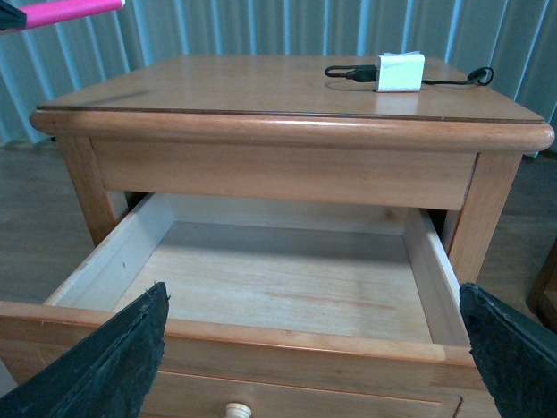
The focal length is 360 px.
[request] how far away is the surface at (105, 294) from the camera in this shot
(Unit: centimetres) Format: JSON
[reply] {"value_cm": 36.5}
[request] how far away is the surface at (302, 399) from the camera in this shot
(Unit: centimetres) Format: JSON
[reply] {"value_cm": 24.2}
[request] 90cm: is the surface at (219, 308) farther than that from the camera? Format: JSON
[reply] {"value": false}
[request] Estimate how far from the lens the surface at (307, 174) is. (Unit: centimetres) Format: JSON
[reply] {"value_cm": 34.2}
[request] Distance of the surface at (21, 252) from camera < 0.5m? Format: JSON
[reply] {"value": false}
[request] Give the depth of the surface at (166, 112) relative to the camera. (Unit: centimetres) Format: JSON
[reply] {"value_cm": 32.7}
